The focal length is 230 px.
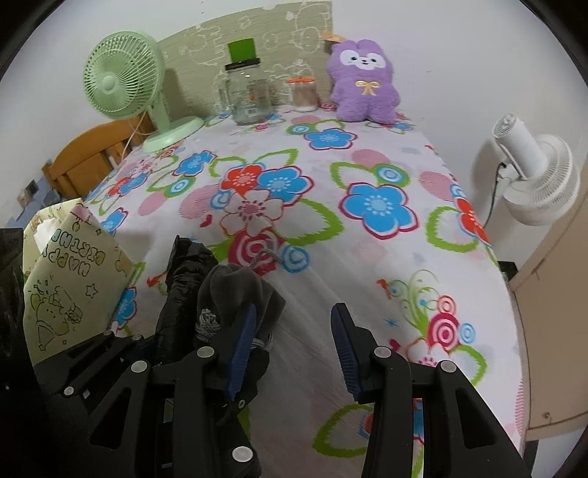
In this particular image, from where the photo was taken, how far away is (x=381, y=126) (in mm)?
349

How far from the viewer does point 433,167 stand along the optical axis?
0.255 meters

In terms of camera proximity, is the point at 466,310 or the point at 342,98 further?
the point at 342,98

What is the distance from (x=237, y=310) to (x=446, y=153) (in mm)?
688

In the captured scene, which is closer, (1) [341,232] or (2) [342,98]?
(1) [341,232]

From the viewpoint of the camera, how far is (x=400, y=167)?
255 millimetres

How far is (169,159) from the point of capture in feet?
1.185

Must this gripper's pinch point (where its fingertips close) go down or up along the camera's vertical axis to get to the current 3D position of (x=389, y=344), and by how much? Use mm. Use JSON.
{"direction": "down", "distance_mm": 25}

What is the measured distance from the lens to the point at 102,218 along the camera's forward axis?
10.96 inches

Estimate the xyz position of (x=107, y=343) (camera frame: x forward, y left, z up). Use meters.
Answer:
(0.100, 0.118, -0.059)

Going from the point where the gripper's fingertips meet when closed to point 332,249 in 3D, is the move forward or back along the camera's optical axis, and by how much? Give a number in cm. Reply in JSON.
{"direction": "forward", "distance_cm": 5.6}

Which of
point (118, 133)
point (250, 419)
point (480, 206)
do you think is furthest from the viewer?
point (480, 206)

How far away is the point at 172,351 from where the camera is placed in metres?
0.102

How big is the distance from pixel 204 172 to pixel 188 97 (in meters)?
0.396

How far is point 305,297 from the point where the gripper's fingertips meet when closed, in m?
0.033

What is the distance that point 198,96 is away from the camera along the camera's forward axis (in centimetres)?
47.4

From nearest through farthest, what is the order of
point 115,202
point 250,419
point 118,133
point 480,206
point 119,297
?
1. point 250,419
2. point 119,297
3. point 115,202
4. point 118,133
5. point 480,206

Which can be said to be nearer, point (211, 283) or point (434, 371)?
point (434, 371)

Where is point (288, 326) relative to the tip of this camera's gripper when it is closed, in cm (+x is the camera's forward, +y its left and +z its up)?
(2.0, 0.3, -1.4)

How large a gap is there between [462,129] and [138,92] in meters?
0.788

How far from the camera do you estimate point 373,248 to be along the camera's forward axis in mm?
181

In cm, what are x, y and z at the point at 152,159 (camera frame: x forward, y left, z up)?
(38.9, 30.0, 19.9)

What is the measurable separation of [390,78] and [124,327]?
0.559 m

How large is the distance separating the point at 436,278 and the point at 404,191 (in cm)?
11.2

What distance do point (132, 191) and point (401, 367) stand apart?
1.397ft

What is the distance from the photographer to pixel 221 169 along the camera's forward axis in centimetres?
29.4

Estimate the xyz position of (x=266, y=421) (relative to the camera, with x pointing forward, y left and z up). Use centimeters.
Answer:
(10.9, 1.5, -10.4)
